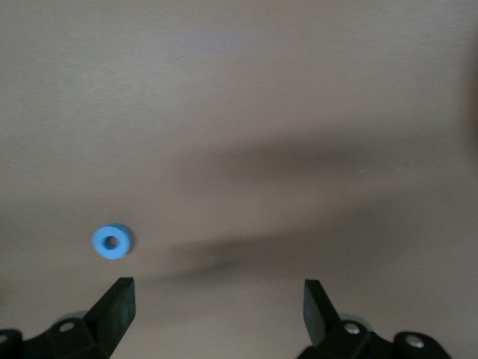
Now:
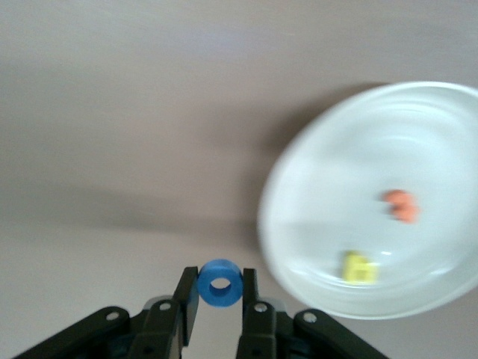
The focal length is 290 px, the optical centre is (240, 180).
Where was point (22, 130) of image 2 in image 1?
[210, 118]
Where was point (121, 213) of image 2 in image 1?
[331, 183]
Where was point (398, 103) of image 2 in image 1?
out of view
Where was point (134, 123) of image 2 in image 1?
[330, 67]
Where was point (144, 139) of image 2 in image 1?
[344, 81]
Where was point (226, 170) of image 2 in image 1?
[443, 85]
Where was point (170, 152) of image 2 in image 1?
[376, 87]
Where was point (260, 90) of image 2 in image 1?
out of view
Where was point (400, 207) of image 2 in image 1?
out of view
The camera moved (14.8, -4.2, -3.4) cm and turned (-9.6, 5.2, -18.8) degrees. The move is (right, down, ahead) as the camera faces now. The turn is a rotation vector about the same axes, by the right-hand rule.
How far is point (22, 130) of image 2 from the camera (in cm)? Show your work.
Same point in image 1: (210, 118)
Lens distortion: small
Corrected for the turn = (210, 118) rotated by (9.6, -5.2, 18.8) degrees = (213, 53)
Parallax in x = 213 - 22 = 191 px
Pixels from centre = 213 - 240 = -27 px
Depth = (focal length × move right - pixels from centre × move ahead) / parallax = (290 × 14.8 - (-27) × (-3.4)) / 191 = (4292 - 91.8) / 191 = 4200.2 / 191 = 22.0 cm
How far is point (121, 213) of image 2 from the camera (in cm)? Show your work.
Same point in image 1: (331, 183)
Lens distortion: small
Corrected for the turn = (331, 183) rotated by (9.6, -5.2, 18.8) degrees = (306, 160)
Parallax in x = 306 - 121 = 185 px
Pixels from centre = 306 - 240 = 66 px
Depth = (focal length × move right - pixels from centre × move ahead) / parallax = (290 × 14.8 - 66 × (-3.4)) / 185 = (4292 - (-224.4)) / 185 = 4516.4 / 185 = 24.4 cm
